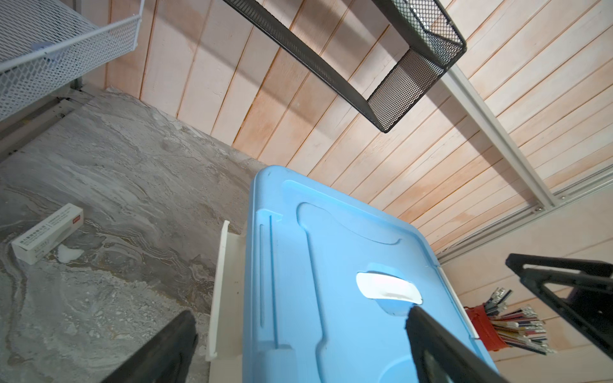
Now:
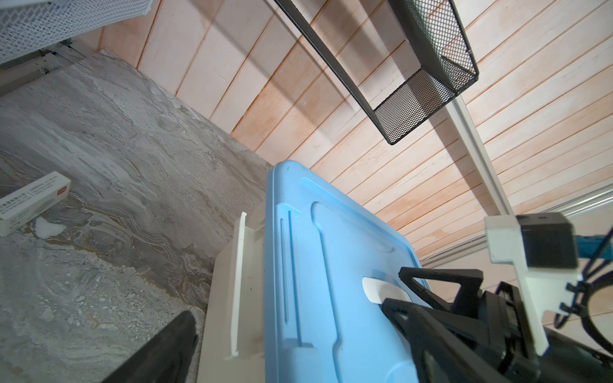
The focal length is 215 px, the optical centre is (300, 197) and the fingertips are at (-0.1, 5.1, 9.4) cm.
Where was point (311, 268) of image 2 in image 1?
[291, 269]
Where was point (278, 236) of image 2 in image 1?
[257, 241]
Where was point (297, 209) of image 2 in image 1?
[278, 213]
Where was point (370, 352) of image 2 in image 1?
[362, 349]
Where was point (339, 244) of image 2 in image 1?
[329, 242]
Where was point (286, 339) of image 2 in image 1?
[260, 342]
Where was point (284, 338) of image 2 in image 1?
[259, 340]
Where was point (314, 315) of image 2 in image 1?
[294, 316]
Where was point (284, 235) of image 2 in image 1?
[264, 239]
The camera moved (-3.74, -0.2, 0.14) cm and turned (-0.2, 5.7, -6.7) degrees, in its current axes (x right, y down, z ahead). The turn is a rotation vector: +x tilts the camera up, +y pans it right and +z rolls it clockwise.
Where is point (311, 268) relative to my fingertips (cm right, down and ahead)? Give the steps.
Match in image 1: (291, 269)
Lens distortion: small
Corrected for the turn = (291, 269) rotated by (0.2, -5.7, 6.7) degrees = (261, 266)
Parallax in x = 261 - 311 = -50 px
Pixels from centre = 261 - 300 = -39 px
Depth = (focal length * move right - pixels from centre * move ahead) / parallax = (215 * (-3.74) - (-39) * 0.14) / (-50) = (-804.1 - (-5.46)) / (-50) = -798.64 / (-50) = 16.0 cm
Right of the camera: about 0.8 cm
Down from the camera: about 4.9 cm
From the fingertips = (right, down, depth) - fingertips = (0.8, 4.9, 16.0) - (-0.1, 5.1, 9.4) = (0.9, -0.2, 6.6) cm
Is that point where the fingertips would close? no
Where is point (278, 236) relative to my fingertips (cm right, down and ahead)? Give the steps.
Match in image 1: (257, 241)
Lens distortion: small
Corrected for the turn = (257, 241) rotated by (0.2, -5.7, 6.7) degrees = (229, 235)
Parallax in x = 229 - 278 = -49 px
Pixels from centre = 229 - 300 = -71 px
Depth = (focal length * move right - pixels from centre * move ahead) / parallax = (215 * (-3.74) - (-71) * 0.14) / (-49) = (-804.1 - (-9.94)) / (-49) = -794.16 / (-49) = 16.2 cm
Right of the camera: about -1.6 cm
Down from the camera: about 2.7 cm
From the fingertips = (right, down, depth) - fingertips = (-1.6, 2.7, 16.2) - (-0.1, 5.1, 9.4) = (-1.5, -2.4, 6.8) cm
Is that point where the fingertips would close? no
